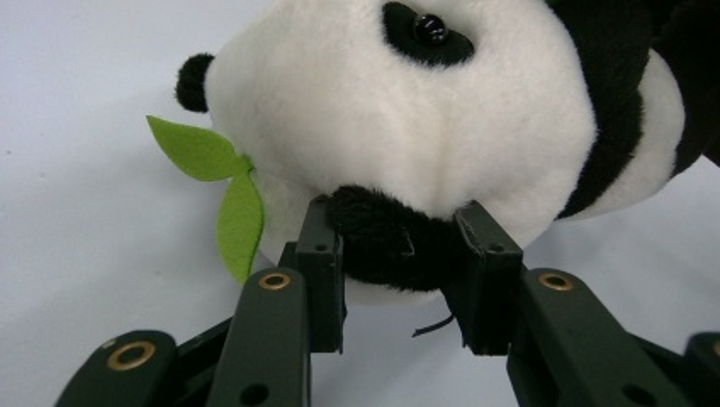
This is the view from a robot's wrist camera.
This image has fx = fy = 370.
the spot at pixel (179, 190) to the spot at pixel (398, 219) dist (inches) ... 4.3
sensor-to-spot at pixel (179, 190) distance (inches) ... 6.2
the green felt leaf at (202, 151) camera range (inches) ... 4.5
